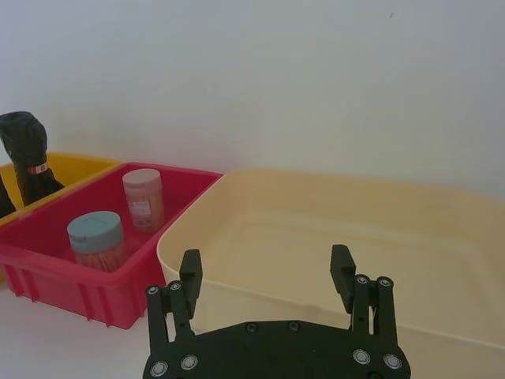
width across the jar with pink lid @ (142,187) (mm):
45
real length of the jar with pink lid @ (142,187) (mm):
87
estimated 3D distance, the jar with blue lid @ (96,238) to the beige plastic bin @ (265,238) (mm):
216
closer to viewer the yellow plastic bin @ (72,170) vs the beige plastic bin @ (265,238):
beige plastic bin
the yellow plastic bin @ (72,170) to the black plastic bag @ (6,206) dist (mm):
154
